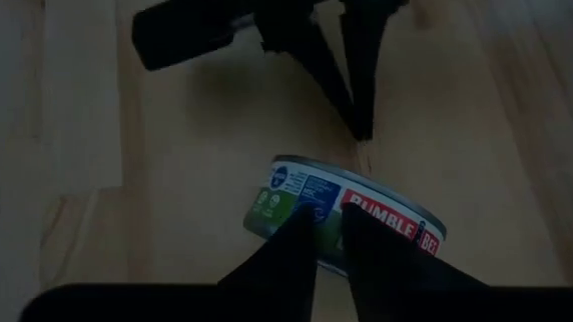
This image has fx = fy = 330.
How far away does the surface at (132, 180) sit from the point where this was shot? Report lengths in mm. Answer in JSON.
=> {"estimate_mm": 195}
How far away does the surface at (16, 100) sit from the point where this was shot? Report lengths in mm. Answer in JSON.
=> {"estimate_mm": 207}
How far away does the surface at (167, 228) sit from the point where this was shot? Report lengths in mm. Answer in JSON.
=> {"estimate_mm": 188}
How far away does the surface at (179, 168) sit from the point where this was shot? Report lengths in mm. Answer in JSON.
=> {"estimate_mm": 197}
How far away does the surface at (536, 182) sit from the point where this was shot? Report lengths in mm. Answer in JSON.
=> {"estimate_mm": 199}
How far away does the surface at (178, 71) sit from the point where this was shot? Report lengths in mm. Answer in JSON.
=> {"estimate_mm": 215}
